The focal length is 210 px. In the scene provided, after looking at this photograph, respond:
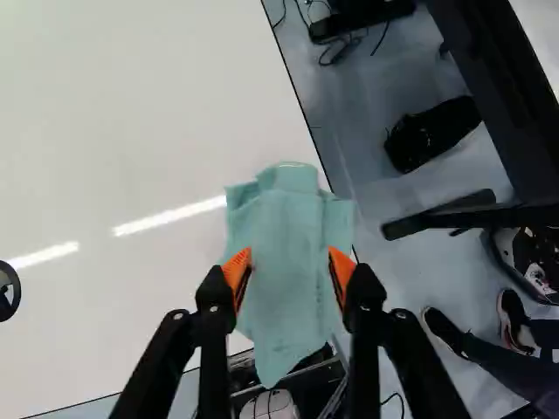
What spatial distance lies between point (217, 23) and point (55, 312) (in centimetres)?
47.4

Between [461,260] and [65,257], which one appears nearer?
[65,257]

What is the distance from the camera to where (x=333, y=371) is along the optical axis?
2.307 feet

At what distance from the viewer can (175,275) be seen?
280mm

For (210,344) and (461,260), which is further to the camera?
(461,260)

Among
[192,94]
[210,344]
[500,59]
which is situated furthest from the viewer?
[500,59]

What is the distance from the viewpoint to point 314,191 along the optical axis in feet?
0.809

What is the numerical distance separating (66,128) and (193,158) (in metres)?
0.194

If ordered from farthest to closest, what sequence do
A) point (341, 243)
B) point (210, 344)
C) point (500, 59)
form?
point (500, 59), point (341, 243), point (210, 344)

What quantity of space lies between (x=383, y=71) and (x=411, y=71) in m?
0.162

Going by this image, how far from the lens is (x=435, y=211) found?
102.1 centimetres

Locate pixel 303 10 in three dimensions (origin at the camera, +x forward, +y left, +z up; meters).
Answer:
(1.153, -0.094, 1.173)

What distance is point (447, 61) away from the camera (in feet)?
3.829

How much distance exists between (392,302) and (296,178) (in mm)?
1083

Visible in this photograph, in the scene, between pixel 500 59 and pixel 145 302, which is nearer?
pixel 145 302

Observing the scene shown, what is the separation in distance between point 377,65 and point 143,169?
1370mm

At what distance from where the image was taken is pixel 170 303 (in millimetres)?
277

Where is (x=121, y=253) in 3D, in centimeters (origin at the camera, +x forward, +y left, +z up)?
(28.2, 22.5, -4.9)

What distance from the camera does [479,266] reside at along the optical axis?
3.561 feet

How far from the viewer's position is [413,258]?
107.9 centimetres

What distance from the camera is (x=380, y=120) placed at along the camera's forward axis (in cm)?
113.1

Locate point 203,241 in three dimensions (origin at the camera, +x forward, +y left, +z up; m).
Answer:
(0.283, 0.113, -0.032)

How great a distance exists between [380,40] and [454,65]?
1.481 ft
